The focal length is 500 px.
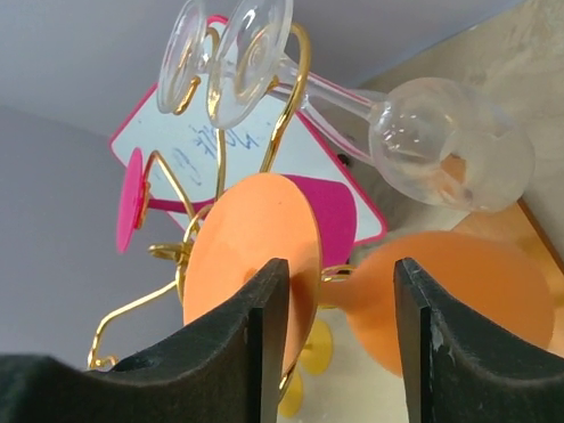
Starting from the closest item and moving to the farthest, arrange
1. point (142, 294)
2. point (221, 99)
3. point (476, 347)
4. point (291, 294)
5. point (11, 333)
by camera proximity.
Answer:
point (476, 347) → point (291, 294) → point (221, 99) → point (11, 333) → point (142, 294)

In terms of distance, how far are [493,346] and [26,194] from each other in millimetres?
1021

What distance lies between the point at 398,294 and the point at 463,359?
0.193ft

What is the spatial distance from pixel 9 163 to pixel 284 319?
974mm

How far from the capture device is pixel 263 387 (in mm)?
99

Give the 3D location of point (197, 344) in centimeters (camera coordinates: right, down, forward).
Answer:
(-1.3, 2.2, 8.3)

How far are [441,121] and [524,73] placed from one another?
297 millimetres

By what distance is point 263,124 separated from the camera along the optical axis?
561mm

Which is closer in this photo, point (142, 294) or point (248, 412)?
point (248, 412)

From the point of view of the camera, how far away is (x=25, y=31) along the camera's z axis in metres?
0.706

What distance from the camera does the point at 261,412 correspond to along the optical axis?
98mm

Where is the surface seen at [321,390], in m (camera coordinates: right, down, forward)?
(0.054, 0.237, 0.651)

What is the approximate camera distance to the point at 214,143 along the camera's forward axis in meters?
0.642

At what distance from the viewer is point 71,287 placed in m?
0.977

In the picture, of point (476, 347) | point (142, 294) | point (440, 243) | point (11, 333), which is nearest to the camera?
point (476, 347)

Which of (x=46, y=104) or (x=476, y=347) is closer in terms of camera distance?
(x=476, y=347)

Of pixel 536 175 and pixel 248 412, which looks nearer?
pixel 248 412

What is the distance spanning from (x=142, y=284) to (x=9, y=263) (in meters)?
0.235

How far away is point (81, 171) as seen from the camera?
1.024 m

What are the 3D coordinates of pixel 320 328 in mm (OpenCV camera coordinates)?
(55, 161, 677)

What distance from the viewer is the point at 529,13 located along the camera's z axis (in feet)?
1.609

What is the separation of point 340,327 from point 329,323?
2.3 centimetres

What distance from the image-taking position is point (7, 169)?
3.144 feet
